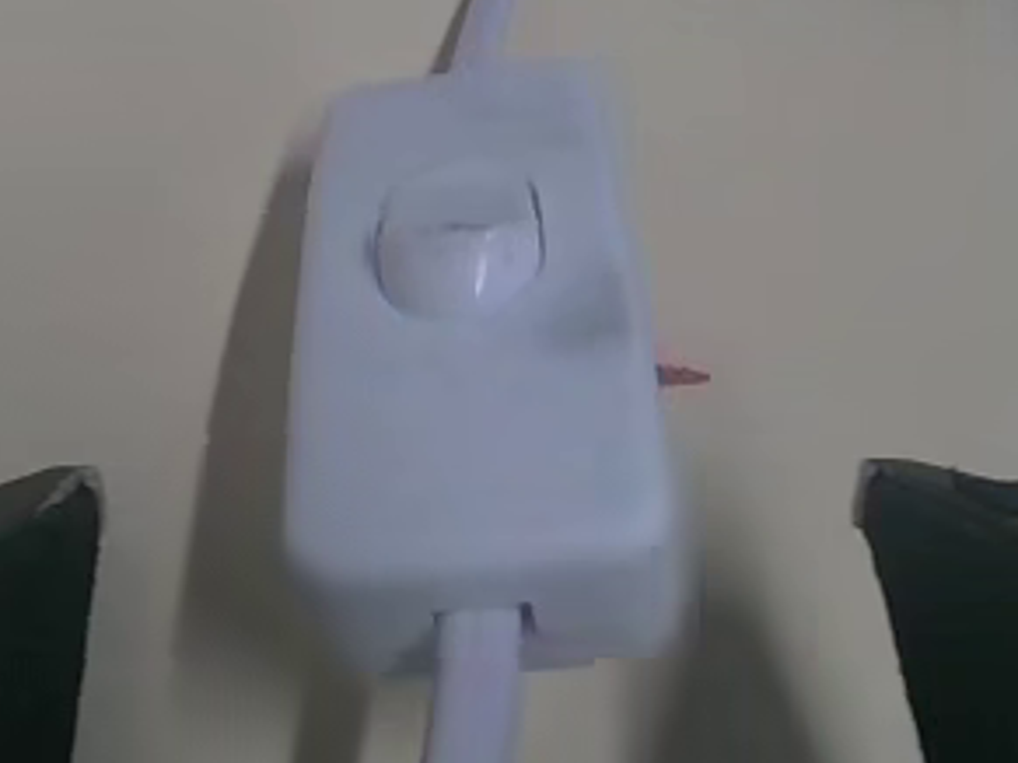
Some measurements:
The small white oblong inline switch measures 12 millimetres across.
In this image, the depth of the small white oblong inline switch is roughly 102 millimetres.
